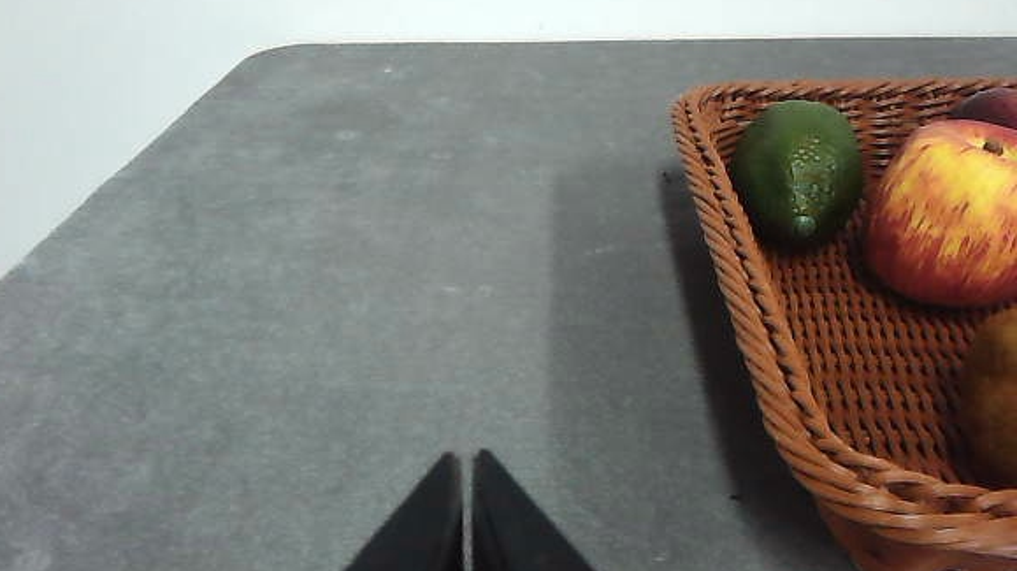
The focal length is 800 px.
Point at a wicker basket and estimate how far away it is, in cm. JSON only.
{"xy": [770, 338], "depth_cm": 24.3}
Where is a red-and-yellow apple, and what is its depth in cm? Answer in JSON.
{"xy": [947, 209], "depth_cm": 29.7}
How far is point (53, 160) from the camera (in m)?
0.794
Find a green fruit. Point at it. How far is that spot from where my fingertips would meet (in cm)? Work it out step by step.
Where the fingertips would meet: at (474, 475), depth ≈ 12.3 cm
Green fruit: at (798, 171), depth ≈ 34.8 cm
Ahead = object depth − fingertip depth = 34.8 − 12.3 = 22.5 cm
Right of the fingertips ≈ 14.2 cm
Down from the fingertips ≈ -7.9 cm
Total distance = √(ahead² + right² + down²) = √(22.5² + 14.2² + (-7.9)²) = 27.8 cm
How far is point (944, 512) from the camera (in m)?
0.186
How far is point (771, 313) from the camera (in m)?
0.251
